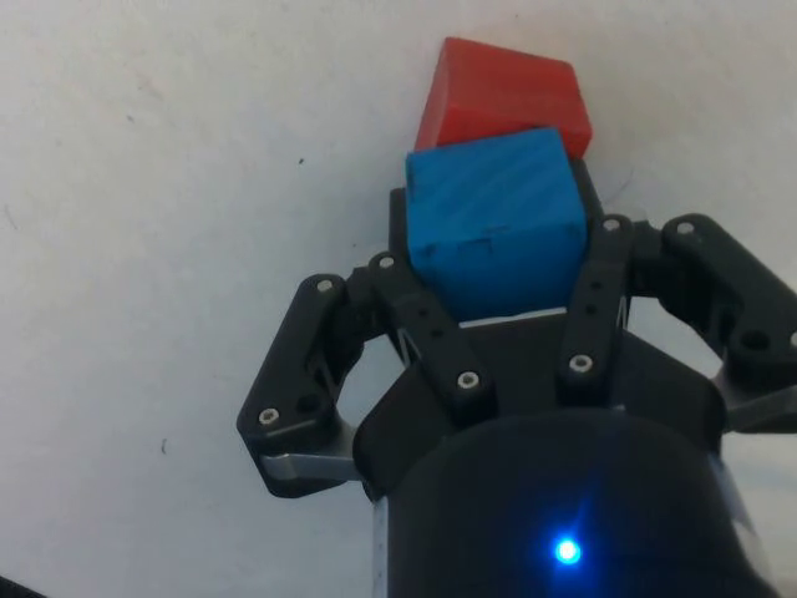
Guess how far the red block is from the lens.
Around 24.8 cm.
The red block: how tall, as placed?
Its top is 5.1 cm up.
